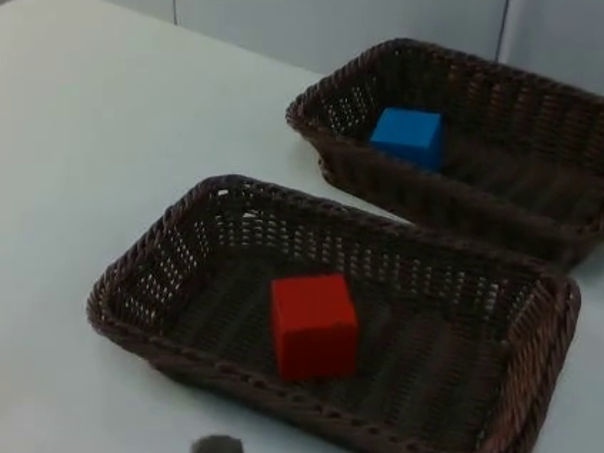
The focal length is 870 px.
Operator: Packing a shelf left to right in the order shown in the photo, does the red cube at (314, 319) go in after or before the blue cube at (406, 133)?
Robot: before
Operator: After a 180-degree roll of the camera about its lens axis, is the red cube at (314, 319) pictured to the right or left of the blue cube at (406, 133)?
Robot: right
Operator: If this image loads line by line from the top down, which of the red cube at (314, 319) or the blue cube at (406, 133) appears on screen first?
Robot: the blue cube
